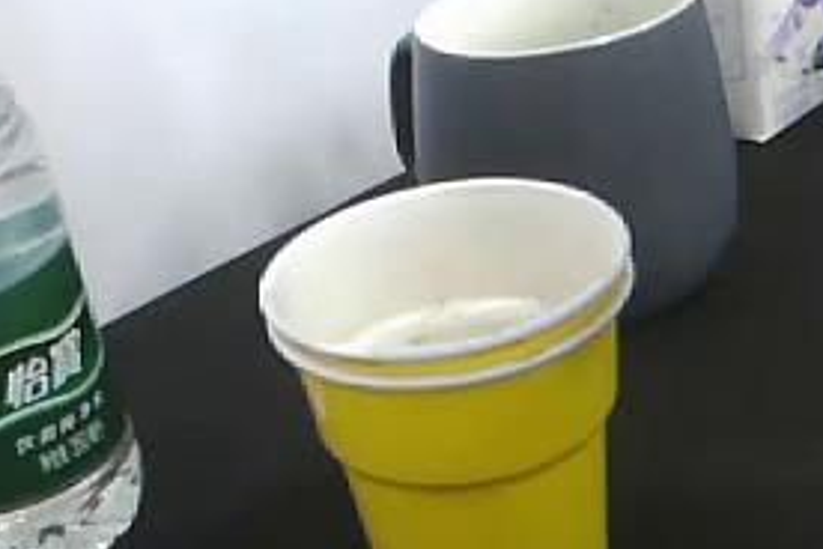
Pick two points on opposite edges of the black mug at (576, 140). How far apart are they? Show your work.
Real size: about 9.0 cm
Endpoints: (414, 156), (728, 126)
Size in pixels = sqrt((728 - 414)^2 + (156 - 126)^2) = 315 px
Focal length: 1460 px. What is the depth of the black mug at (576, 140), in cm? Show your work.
Depth = focal length * real size / size in pixels = 1460 * 9.0 / 315 = 41.7 cm
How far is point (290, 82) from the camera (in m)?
0.518
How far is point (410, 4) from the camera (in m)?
0.543
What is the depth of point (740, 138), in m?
0.526
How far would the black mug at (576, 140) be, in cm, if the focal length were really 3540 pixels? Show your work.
Depth = focal length * real size / size in pixels = 3540 * 9.0 / 315 = 101.1 cm
